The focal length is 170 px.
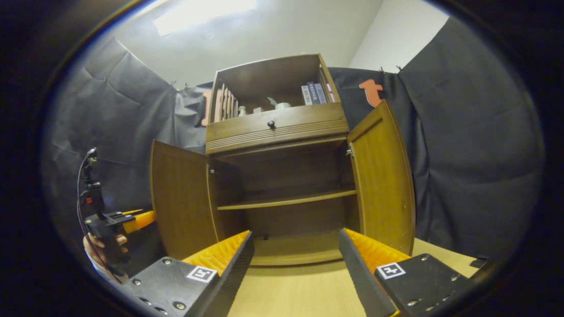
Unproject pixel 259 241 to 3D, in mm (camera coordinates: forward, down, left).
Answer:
(812, 537, 137)

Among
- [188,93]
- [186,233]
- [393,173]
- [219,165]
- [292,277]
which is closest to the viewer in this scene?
[393,173]

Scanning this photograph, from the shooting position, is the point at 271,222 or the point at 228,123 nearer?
the point at 228,123

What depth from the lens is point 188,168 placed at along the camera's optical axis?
477 millimetres

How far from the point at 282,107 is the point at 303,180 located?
0.451m

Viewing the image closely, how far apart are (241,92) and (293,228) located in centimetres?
101.7

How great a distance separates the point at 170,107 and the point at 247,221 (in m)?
1.028

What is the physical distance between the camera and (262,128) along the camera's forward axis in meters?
0.572

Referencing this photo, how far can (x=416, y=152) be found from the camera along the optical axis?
2.677 ft

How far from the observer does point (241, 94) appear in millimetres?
995

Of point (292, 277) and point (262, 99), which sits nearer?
point (292, 277)

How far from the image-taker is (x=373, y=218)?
0.385 metres

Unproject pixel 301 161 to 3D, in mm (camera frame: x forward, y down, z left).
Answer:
(894, 17, -110)

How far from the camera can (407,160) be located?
0.777 feet

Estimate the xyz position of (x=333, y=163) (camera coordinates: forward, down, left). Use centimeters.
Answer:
(86.5, 3.2, -28.7)

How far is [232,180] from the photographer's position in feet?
2.555

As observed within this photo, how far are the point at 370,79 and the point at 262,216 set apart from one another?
134.1 cm

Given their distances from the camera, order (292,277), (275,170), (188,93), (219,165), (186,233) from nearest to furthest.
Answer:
(186,233) → (292,277) → (219,165) → (275,170) → (188,93)

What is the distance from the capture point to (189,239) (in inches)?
15.14

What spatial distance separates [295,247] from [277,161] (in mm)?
530

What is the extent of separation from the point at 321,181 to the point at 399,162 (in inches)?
24.32

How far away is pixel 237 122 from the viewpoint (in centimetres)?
59.1

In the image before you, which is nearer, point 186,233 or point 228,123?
point 186,233
